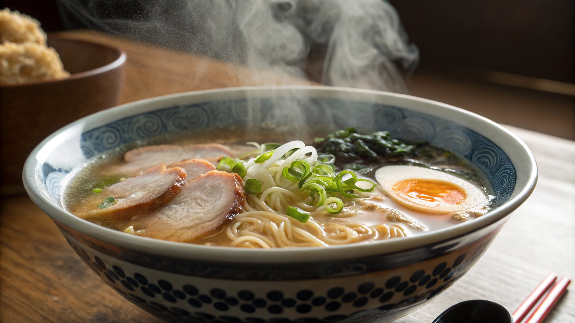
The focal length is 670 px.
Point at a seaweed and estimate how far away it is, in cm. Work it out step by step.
Pixel: (363, 146)
Endpoints: (312, 144), (425, 144)
Span in pixels = 425 - 312 = 113 px
Actual span ≈ 6.2 cm
Distance from the camera = focal length · actual span / span in pixels = 670 · 6.2 / 113 = 36.8 cm
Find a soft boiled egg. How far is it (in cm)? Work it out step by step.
Pixel: (428, 189)
Endpoints: (375, 178), (486, 202)
Span in pixels = √((486 - 375)² + (202 - 178)²) = 114 px
Actual span ≈ 5.5 cm
Distance from the camera = focal length · actual span / span in pixels = 670 · 5.5 / 114 = 32.3 cm
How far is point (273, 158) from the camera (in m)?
0.311
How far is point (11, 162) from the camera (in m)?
0.383
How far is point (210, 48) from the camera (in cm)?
39.3
